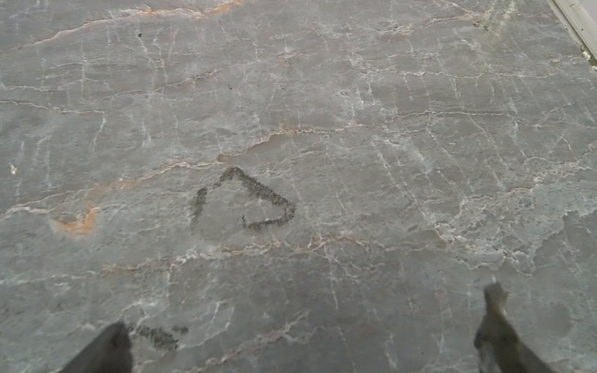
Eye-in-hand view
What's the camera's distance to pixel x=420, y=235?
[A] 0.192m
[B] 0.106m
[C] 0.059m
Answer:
[A] 0.192m
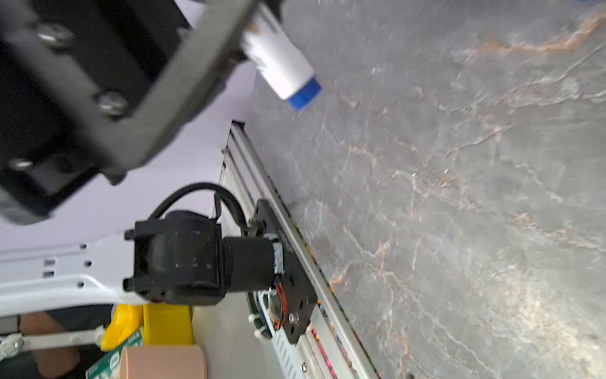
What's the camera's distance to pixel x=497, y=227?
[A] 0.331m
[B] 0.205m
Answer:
[B] 0.205m
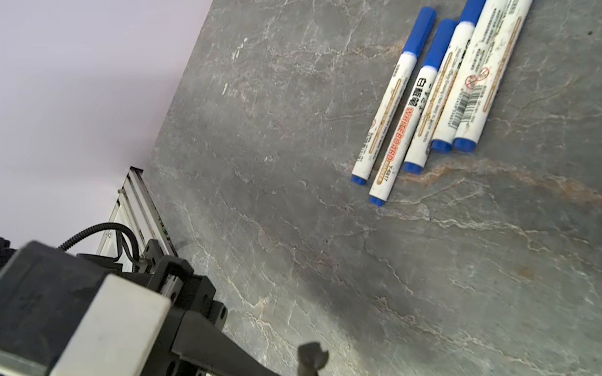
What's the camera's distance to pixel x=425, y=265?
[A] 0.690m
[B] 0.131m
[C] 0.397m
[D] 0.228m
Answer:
[D] 0.228m
